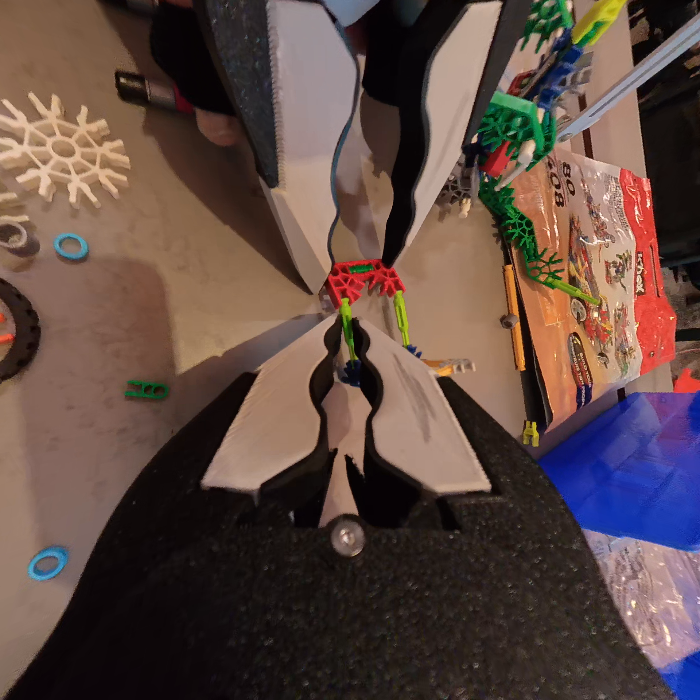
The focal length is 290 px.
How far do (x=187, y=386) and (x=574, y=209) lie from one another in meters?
0.36

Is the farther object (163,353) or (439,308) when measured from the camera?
(439,308)

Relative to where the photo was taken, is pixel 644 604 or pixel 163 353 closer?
pixel 163 353

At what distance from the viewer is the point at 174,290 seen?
0.13m

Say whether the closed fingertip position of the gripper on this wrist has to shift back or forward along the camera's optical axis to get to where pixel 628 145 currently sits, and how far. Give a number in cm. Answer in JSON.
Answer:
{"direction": "forward", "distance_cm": 22.5}

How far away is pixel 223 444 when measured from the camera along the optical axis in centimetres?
7.2

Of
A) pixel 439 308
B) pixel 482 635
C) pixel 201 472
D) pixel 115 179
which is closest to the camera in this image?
pixel 482 635

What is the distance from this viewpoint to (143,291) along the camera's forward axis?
122 millimetres

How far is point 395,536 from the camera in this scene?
5.2cm

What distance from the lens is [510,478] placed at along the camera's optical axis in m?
0.07

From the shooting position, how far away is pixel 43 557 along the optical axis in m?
0.10

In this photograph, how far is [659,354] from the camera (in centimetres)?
38.7

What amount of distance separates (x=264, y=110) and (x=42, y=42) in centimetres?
10.9

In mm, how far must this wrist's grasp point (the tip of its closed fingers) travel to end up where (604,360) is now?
292

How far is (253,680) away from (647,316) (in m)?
0.52

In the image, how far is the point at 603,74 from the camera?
13.77 inches

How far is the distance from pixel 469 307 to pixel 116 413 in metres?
0.22

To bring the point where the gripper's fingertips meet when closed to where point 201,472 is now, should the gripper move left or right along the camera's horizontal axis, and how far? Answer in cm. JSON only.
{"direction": "left", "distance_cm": 3.4}

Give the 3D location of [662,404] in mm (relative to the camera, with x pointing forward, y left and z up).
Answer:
(295, -314, -55)

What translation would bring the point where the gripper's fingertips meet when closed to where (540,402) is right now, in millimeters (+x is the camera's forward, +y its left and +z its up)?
(106, -167, -61)

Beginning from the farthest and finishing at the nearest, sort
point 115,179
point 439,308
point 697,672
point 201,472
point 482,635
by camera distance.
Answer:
point 697,672 → point 439,308 → point 115,179 → point 201,472 → point 482,635

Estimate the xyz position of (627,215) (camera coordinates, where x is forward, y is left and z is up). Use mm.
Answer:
(353, -333, 161)

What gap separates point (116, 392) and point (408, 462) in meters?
0.12

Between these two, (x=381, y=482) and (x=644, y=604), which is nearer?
(x=381, y=482)

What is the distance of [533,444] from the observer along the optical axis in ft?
0.78

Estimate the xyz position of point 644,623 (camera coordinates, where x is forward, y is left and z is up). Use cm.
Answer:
(21.7, -21.8, -20.3)

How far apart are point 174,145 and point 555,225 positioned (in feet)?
0.92
